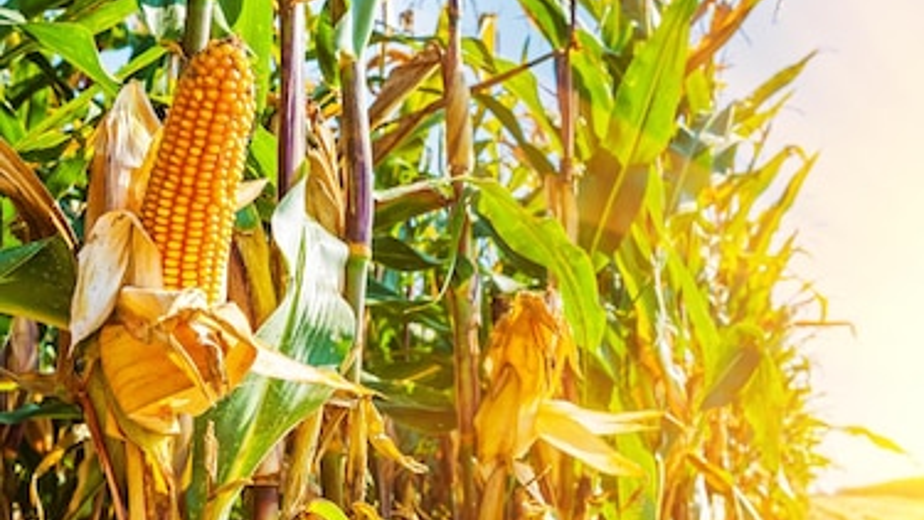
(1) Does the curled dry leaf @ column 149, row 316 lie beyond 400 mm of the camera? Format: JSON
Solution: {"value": true}
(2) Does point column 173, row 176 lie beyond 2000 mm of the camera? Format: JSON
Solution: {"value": false}
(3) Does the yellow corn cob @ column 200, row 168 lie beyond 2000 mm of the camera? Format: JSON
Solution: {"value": false}
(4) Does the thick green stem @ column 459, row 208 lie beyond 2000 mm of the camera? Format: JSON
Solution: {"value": false}
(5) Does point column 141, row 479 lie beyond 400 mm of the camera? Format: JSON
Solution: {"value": true}
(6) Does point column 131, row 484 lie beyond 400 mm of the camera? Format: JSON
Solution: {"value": true}
